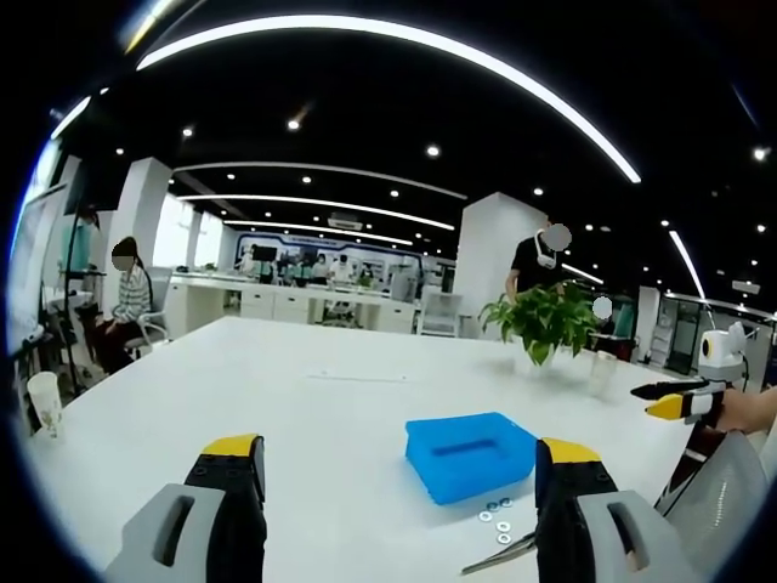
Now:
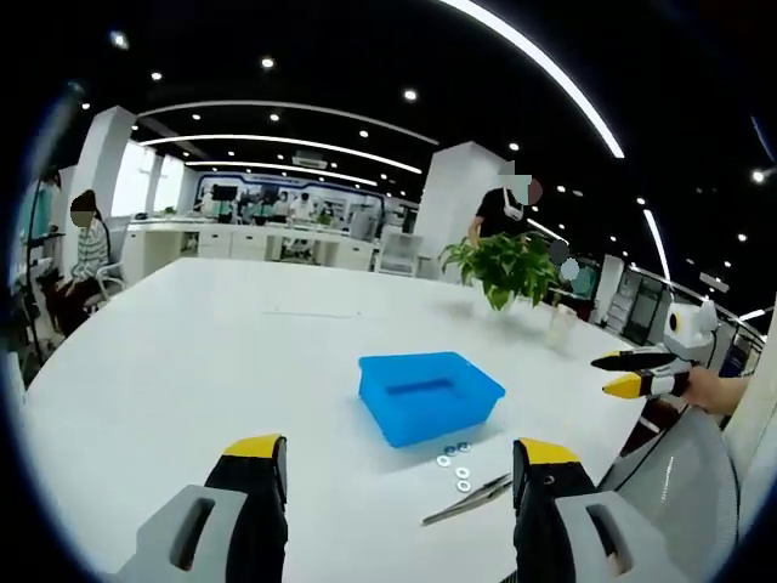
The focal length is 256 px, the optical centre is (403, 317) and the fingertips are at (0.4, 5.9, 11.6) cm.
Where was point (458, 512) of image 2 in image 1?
[497, 562]
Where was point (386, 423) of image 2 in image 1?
[432, 482]
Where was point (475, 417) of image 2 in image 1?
[517, 474]
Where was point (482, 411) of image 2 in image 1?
[525, 467]
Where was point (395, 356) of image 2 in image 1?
[440, 419]
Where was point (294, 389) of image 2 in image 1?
[341, 451]
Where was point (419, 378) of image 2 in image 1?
[463, 439]
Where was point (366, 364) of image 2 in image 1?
[412, 428]
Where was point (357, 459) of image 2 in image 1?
[403, 517]
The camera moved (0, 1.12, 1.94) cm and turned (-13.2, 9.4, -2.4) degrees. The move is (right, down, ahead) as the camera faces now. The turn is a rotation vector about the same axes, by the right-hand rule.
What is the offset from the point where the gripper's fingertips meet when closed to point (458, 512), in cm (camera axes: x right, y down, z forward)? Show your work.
Same point in image 1: (497, 562)
Lens distortion: too large to triangulate
Estimated depth ≈ 18.2 cm
Right of the camera ≈ 5.0 cm
Down from the camera ≈ 18.0 cm
From the fingertips = (right, down, depth) - fingertips = (5.0, 18.0, 18.2) - (0.4, 5.9, 11.6) = (4.6, 12.1, 6.6) cm
Between the fingers? no
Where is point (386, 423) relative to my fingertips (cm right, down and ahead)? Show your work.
Same point in image 1: (432, 482)
Lens distortion: too large to triangulate
Estimated depth ≈ 25.7 cm
Right of the camera ≈ -1.8 cm
Down from the camera ≈ 11.3 cm
From the fingertips = (right, down, depth) - fingertips = (-1.8, 11.3, 25.7) - (0.4, 5.9, 11.6) = (-2.2, 5.4, 14.1) cm
Between the fingers? no
